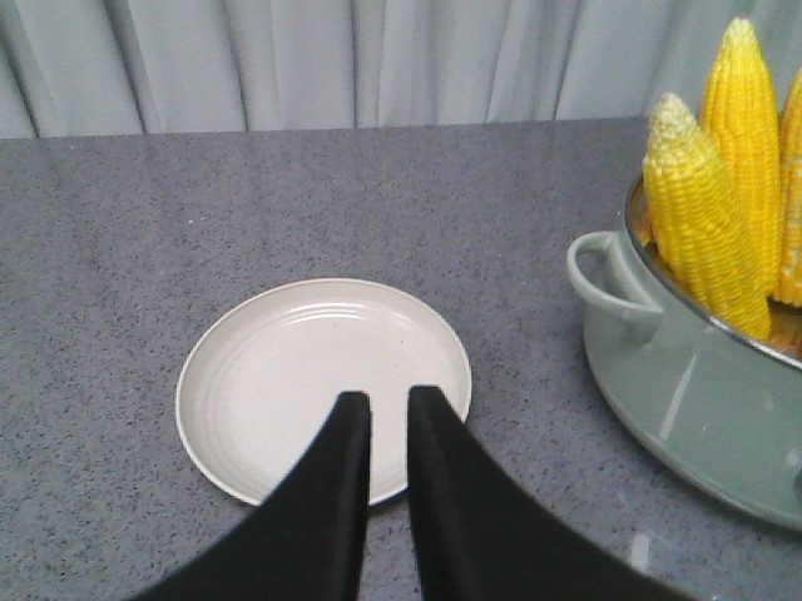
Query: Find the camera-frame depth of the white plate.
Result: 443 mm
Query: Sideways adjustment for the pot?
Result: right by 168 mm
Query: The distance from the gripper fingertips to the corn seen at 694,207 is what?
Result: 266 mm
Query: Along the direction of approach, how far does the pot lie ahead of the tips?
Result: 172 mm
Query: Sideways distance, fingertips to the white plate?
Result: left by 82 mm
